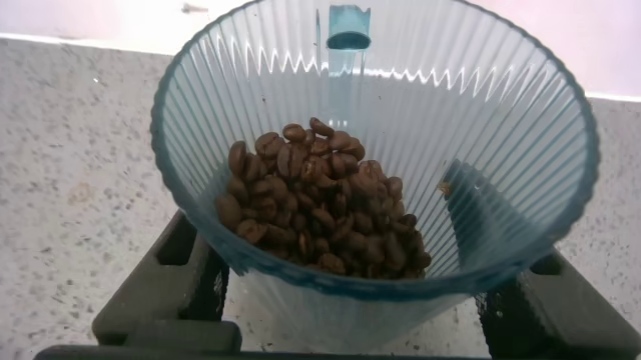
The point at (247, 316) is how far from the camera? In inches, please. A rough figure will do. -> 7 inches
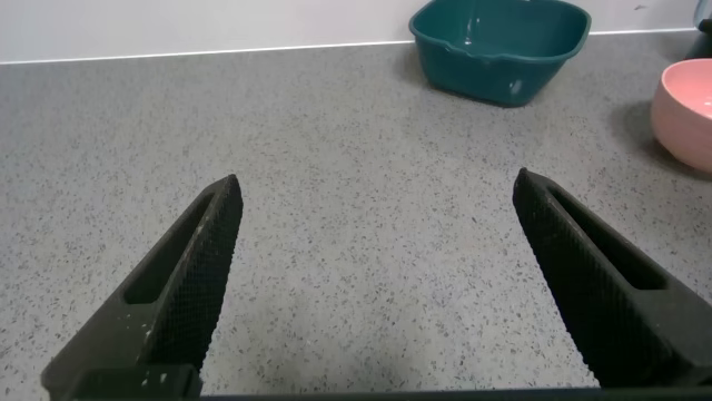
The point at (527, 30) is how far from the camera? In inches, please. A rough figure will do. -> 21 inches
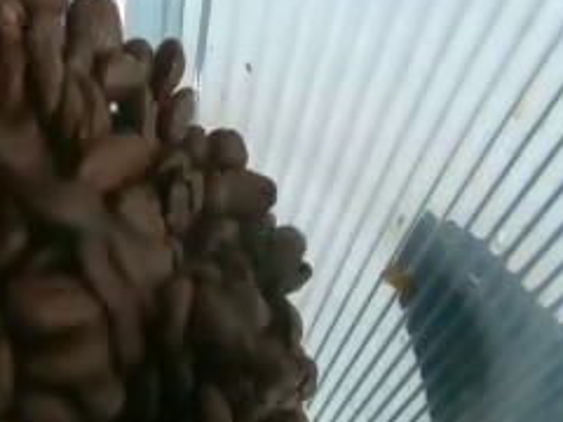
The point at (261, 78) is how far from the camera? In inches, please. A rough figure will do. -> 6 inches
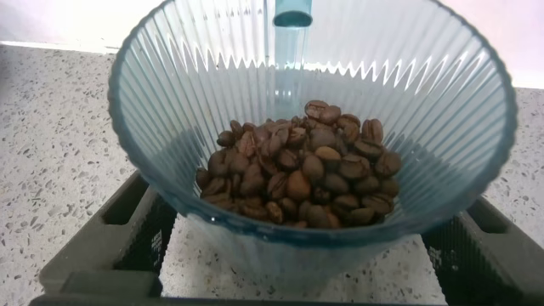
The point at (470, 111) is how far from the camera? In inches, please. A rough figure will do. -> 4 inches
